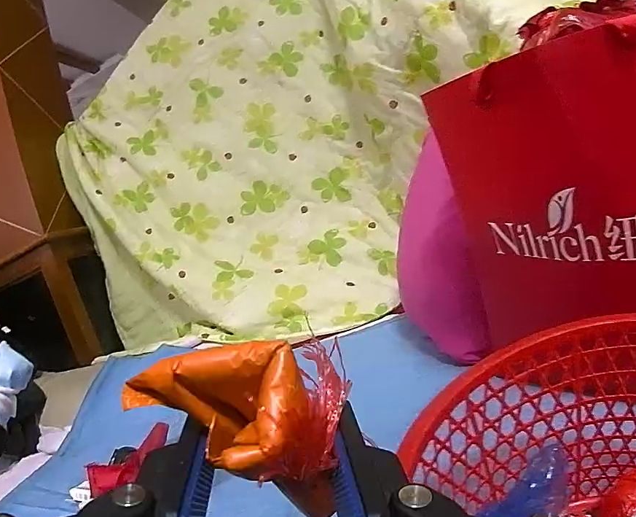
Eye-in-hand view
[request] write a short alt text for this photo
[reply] a gripper lifts a crinkled orange wrapper beside a red plastic basket.
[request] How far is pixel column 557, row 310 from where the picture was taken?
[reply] 14.7 inches
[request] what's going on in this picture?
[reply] a gripper holds a crumpled orange plastic piece with red stringy bits over a blue surface, with a red basket, a red shopping bag and a clover-print cloth around it.
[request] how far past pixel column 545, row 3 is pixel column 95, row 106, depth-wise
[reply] 27.5 inches
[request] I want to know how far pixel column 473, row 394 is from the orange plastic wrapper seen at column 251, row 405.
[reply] 7.4 inches
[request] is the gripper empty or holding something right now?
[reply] holding something
